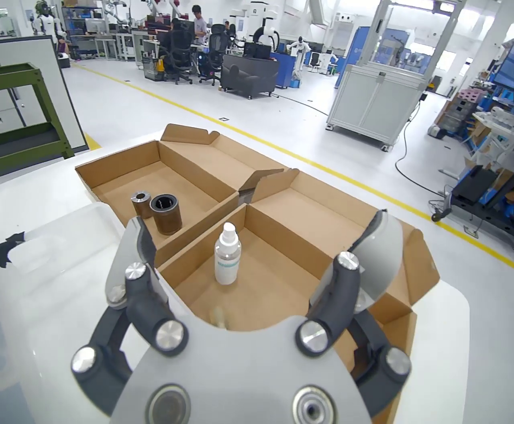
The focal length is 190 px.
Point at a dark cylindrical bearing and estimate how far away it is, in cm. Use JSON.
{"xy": [165, 205], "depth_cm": 38.4}
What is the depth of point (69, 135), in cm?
145.5
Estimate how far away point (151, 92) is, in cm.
278.3
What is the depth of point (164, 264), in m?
0.281
